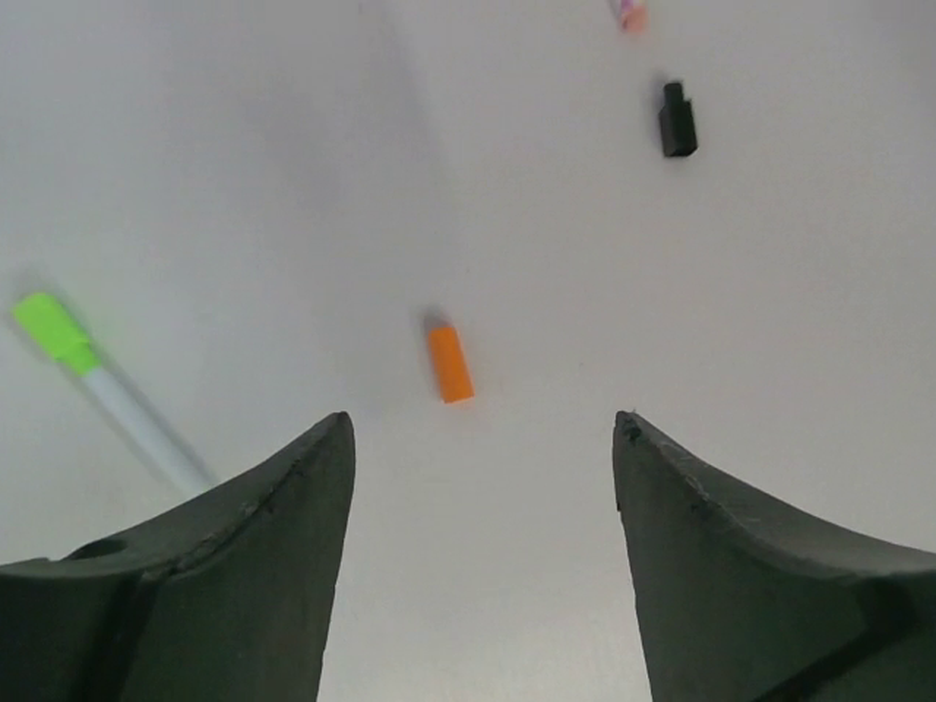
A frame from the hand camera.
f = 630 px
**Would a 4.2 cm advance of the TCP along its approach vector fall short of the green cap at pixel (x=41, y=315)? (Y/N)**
Y

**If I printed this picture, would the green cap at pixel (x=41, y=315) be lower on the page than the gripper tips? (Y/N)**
N

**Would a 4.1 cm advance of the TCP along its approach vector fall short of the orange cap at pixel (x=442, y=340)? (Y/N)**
Y

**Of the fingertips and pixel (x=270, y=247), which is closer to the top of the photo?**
pixel (x=270, y=247)

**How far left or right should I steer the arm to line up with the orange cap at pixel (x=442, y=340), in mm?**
18 mm left

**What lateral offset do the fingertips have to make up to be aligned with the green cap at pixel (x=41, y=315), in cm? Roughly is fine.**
16 cm left

